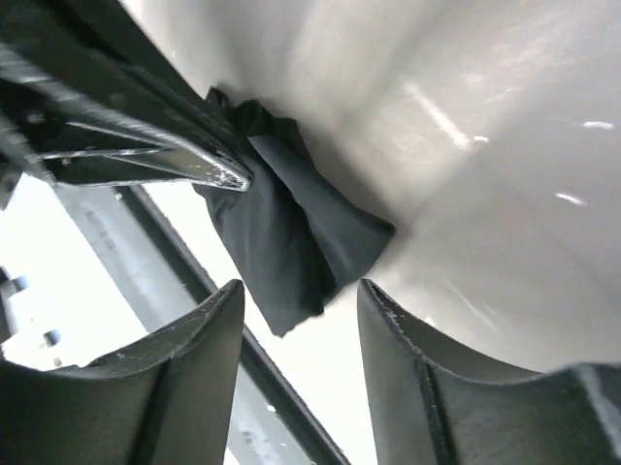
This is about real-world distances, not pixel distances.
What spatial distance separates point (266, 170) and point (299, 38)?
5.3 cm

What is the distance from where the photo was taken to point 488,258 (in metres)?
0.13

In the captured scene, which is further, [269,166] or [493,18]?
[269,166]

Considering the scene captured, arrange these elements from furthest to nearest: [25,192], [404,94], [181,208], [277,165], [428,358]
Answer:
[25,192]
[181,208]
[277,165]
[404,94]
[428,358]

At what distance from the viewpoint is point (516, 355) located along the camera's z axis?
13.6cm

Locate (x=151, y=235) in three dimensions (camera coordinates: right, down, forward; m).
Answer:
(-0.125, 0.000, 0.298)

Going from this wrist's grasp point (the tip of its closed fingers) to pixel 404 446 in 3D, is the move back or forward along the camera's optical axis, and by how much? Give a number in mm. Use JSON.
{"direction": "back", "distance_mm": 70}

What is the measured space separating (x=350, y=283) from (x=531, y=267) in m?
0.07

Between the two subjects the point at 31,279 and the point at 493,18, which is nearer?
the point at 493,18

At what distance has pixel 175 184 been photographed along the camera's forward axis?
24.3cm

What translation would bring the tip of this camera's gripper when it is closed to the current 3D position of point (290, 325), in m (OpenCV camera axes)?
(-0.005, 0.019, 0.014)

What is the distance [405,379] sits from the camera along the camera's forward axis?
0.259 feet

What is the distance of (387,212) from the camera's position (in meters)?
0.15

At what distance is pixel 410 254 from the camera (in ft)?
0.49

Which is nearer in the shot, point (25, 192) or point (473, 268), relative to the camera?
point (473, 268)

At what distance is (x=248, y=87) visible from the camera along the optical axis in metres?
0.17

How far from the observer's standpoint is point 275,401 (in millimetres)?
270

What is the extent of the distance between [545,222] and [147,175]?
0.499 feet

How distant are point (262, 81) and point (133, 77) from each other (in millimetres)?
57

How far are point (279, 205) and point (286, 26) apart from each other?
2.75 inches

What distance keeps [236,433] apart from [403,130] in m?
0.29

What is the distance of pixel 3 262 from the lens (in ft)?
2.39

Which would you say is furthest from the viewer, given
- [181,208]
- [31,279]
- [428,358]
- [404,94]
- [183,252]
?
[31,279]

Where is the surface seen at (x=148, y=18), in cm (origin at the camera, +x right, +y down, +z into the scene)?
(-8.5, -11.4, 19.7)

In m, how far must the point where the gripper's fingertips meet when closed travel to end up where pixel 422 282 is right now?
0.05

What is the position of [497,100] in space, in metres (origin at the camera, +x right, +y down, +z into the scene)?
(0.054, -0.039, 0.110)

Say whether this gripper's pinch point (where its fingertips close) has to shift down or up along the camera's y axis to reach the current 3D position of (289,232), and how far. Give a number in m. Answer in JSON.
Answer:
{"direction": "up", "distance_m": 0.021}
